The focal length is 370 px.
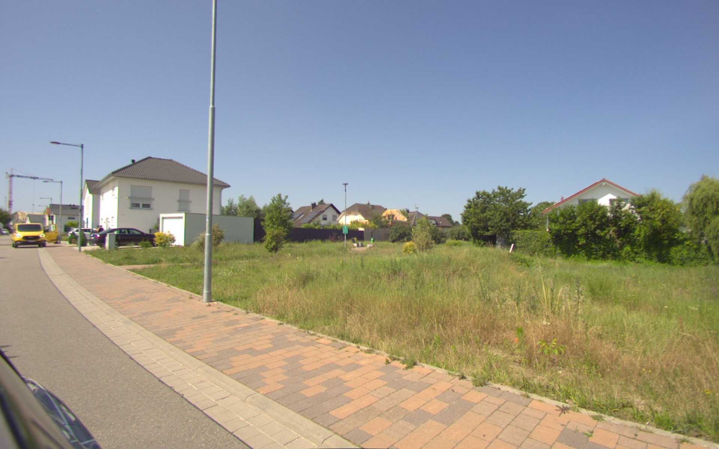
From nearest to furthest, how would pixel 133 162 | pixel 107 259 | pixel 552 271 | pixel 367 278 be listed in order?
pixel 367 278 → pixel 107 259 → pixel 552 271 → pixel 133 162

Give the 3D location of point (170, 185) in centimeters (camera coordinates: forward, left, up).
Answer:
(3452, 1697, 340)

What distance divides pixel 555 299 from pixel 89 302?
497 inches

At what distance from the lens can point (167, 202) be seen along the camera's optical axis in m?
34.3

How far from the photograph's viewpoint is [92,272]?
40.1 feet

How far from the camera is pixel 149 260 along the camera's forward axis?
1535cm

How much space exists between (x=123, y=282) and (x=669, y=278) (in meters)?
28.5

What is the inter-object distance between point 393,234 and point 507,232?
1970 cm

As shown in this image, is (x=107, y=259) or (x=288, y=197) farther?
(x=288, y=197)

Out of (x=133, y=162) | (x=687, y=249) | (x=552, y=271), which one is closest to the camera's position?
(x=552, y=271)

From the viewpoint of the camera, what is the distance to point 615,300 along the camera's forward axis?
14.0 meters

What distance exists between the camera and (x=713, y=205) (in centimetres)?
2765

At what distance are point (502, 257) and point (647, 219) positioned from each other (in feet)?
44.6

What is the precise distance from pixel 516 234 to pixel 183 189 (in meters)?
32.5

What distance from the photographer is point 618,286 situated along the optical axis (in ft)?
54.8

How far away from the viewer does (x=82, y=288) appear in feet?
29.9

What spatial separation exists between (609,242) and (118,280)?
3604cm

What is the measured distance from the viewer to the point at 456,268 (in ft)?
54.6

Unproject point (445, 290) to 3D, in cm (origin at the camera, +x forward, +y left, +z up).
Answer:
(1243, -303, -217)

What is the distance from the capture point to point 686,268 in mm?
28637

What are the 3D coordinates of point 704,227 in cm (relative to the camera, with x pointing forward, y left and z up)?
(2963, -2779, -33)

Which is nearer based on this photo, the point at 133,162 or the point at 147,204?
the point at 147,204

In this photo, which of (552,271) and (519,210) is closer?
(552,271)
